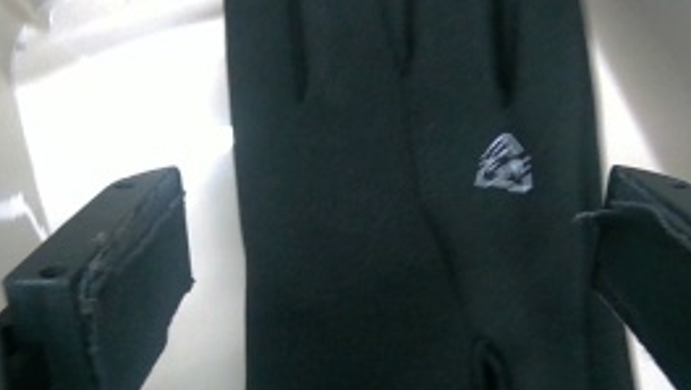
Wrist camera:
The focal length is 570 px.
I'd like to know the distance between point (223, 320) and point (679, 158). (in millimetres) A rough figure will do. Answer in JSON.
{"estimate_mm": 146}
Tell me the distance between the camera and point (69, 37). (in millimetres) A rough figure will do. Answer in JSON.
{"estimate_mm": 173}
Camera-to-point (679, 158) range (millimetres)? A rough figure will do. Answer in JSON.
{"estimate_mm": 175}
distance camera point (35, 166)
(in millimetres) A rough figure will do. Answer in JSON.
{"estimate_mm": 162}
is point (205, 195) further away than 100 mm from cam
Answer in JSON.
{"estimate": true}
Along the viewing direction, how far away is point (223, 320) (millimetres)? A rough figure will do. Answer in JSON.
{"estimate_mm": 151}
